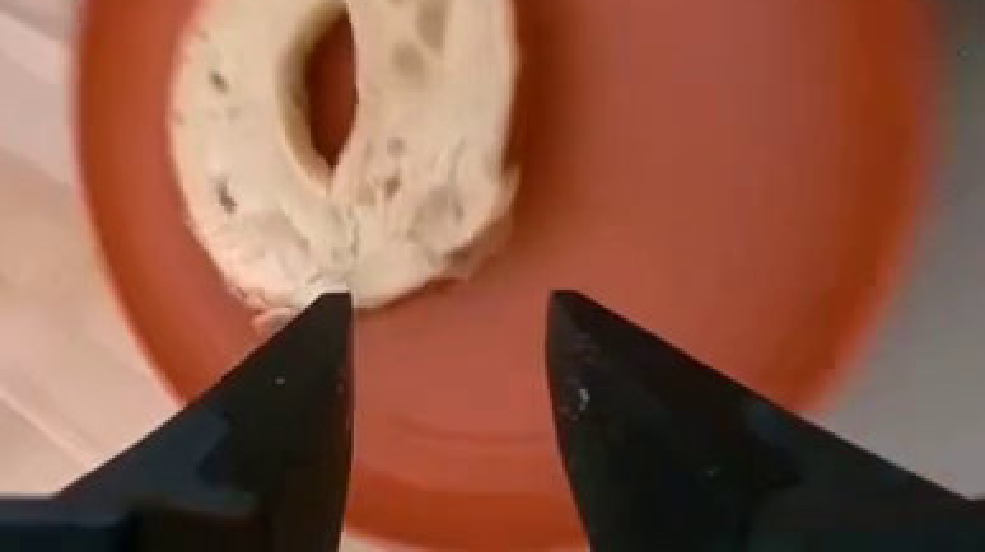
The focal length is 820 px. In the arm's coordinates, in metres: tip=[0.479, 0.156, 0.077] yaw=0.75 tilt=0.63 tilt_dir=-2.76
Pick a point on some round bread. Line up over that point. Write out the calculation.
Round bread: at (347, 75)
Spot straight below the gripper: (618, 233)
Offset right in the image ~ -0.062 m
Offset up in the image ~ 0.030 m
Image right, in the arm's axes = (cos(yaw), sin(yaw)) = (cos(0.75), sin(0.75)) = (0.732, 0.682)
Image up, in the arm's axes = (-sin(yaw), cos(yaw)) = (-0.682, 0.732)
Move = offset right * image right + offset up * image up = -0.062 * (0.732, 0.682) + 0.030 * (-0.682, 0.732) = (-0.066, -0.020) m
Target = tip + move = (0.479, 0.156) + (-0.066, -0.020) = (0.413, 0.136) m
Length of the move = sqrt((-0.066)**2 + (-0.020)**2) = 0.069 m
Lined up before moving (within 0.02 m)? 0.069 >= 0.02, so no
